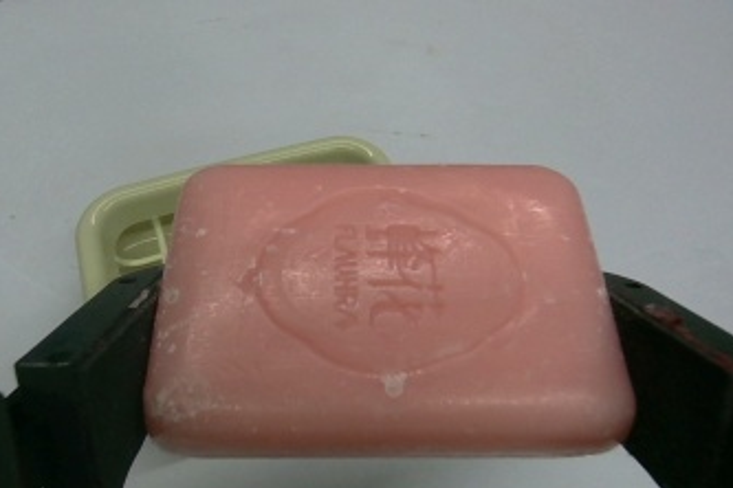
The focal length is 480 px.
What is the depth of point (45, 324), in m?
0.18
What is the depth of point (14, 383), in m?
0.17
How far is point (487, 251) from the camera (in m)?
0.08
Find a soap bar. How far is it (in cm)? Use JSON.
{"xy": [386, 324], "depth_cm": 7.4}
